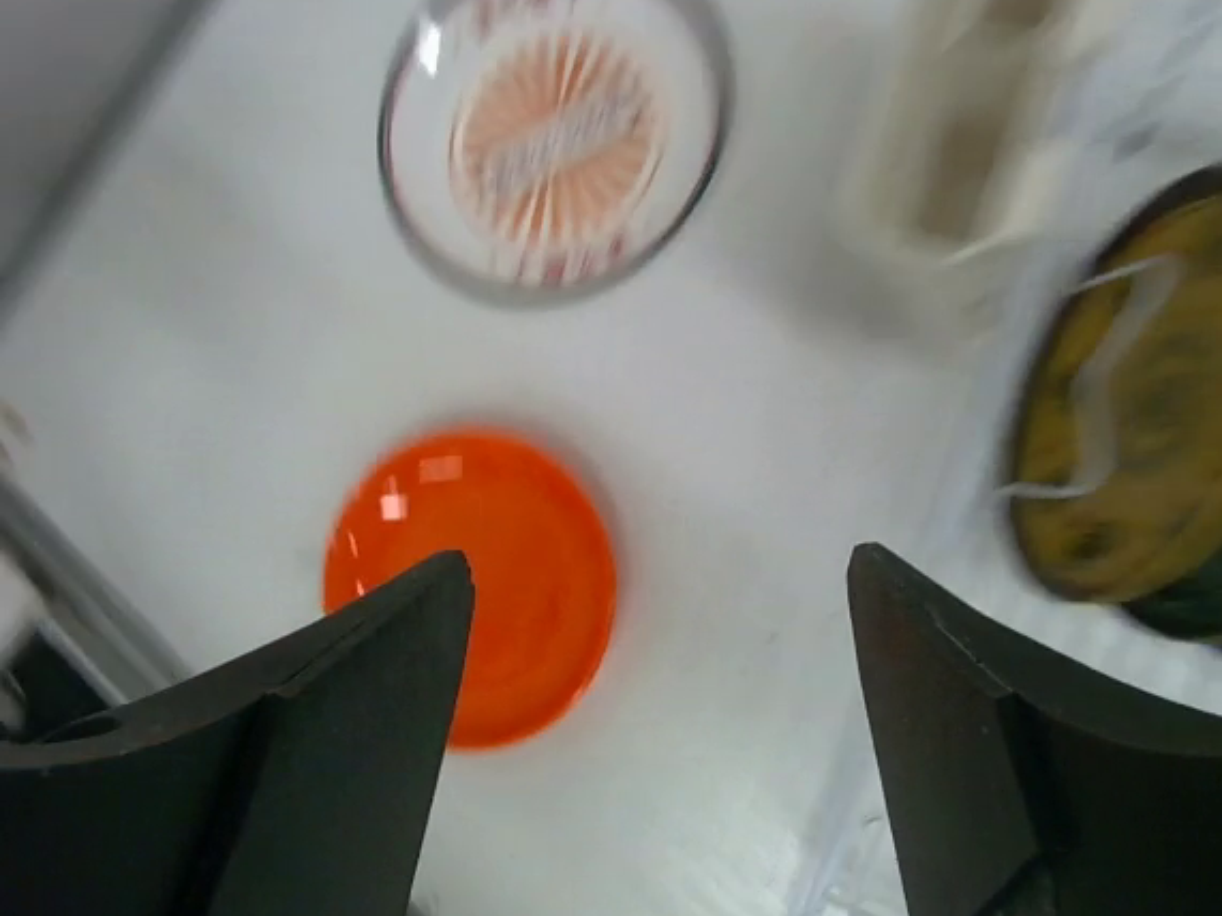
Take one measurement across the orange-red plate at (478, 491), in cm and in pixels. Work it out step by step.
True size ≈ 14.8 cm
Edge pixels: (379, 465), (583, 691)
Size in pixels = √((583 − 379)² + (691 − 465)²) = 304 px
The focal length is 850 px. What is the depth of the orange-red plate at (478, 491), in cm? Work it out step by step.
Distance = focal length × true size ÷ size in pixels = 850 × 14.8 ÷ 304 = 41.4 cm
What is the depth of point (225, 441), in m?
0.45
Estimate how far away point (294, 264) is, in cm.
44.5
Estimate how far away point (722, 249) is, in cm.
39.4
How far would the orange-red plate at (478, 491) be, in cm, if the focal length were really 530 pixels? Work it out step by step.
Distance = focal length × true size ÷ size in pixels = 530 × 14.8 ÷ 304 = 25.8 cm
